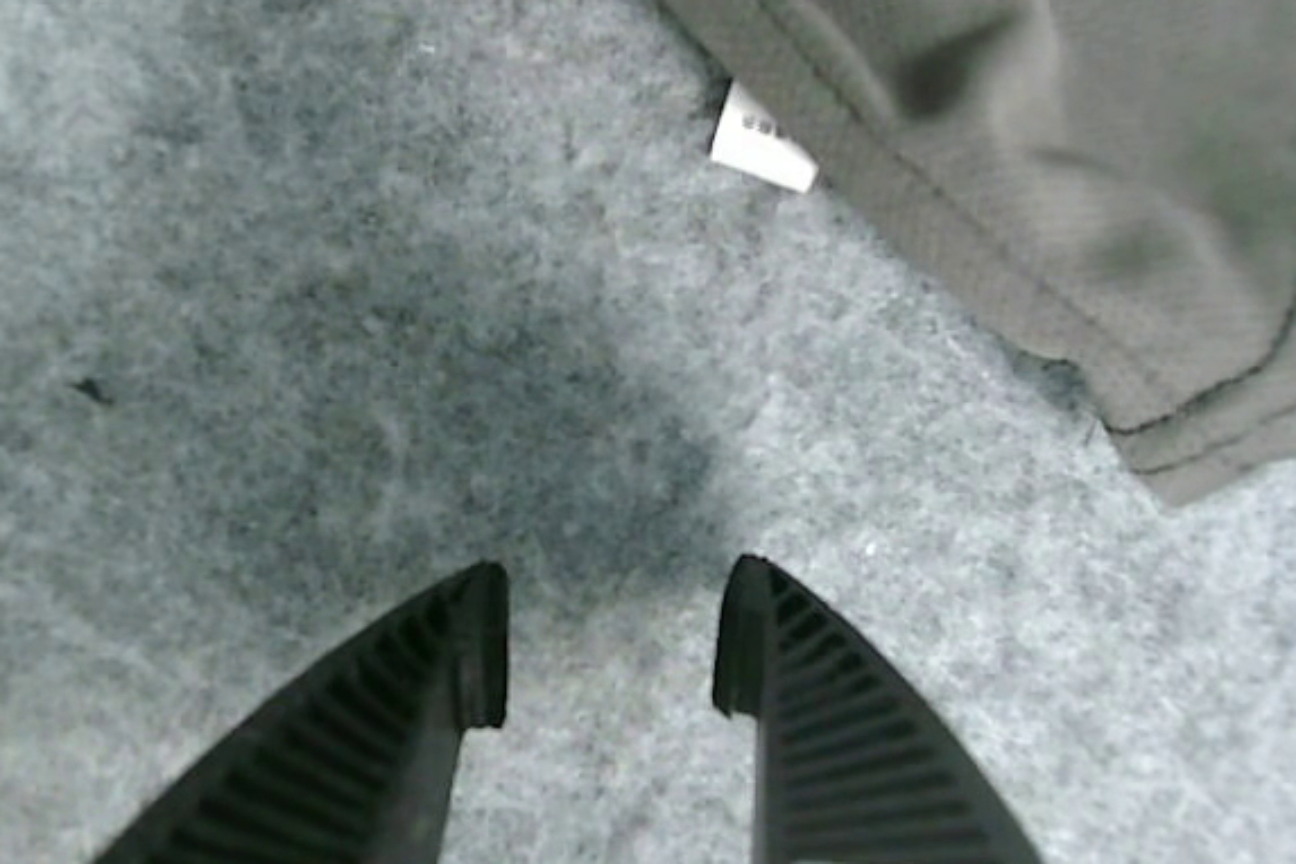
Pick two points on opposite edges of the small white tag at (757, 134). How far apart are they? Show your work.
Physical span ~ 1.3 cm
Edge pixels: (720, 120), (808, 154)
Apparent span = sqrt((808 - 720)**2 + (154 - 120)**2) = 94 px
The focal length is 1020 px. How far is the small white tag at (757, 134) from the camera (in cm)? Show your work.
Distance = focal length * physical span / apparent span = 1020 * 1.3 / 94 = 14.1 cm
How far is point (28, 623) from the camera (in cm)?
12.5
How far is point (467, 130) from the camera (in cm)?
13.4
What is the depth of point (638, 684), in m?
0.132
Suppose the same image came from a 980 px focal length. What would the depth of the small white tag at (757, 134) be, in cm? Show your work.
Distance = focal length * physical span / apparent span = 980 * 1.3 / 94 = 13.6 cm
